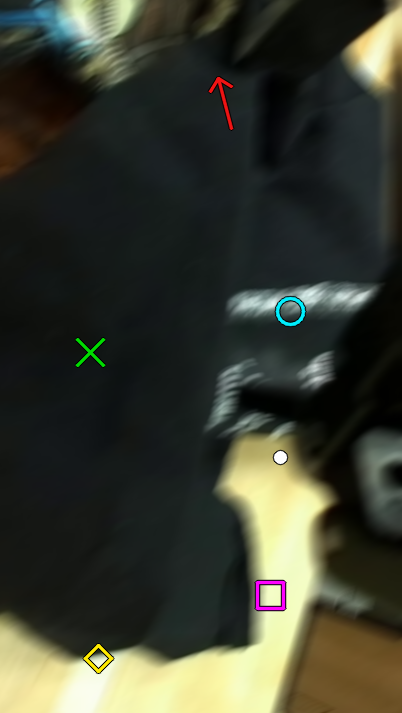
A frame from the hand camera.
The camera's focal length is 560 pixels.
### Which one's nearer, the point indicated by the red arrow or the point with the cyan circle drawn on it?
The point indicated by the red arrow.

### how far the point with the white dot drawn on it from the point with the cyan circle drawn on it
Roughly 13 centimeters.

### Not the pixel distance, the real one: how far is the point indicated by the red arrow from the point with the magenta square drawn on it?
Roughly 30 centimeters.

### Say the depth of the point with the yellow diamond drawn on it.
Roughly 25 centimeters.

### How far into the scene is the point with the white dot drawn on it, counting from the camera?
Roughly 37 centimeters.

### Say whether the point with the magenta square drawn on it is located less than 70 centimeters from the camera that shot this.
Yes.

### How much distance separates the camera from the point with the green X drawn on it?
Roughly 17 centimeters.

